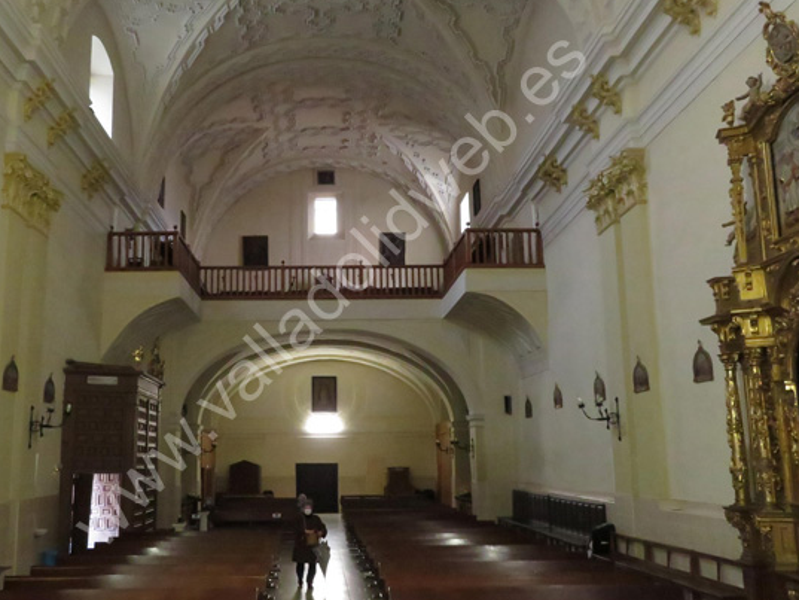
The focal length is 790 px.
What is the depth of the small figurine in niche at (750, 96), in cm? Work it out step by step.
Opposite edges: (762, 74), (738, 119)
Physical size ≈ 41.3 cm
Size in the image = sqrt((762 - 738)^2 + (119 - 74)^2) = 51 px
Depth = focal length * physical size / size in the image = 790 * 41.3 / 51 = 639.7 cm
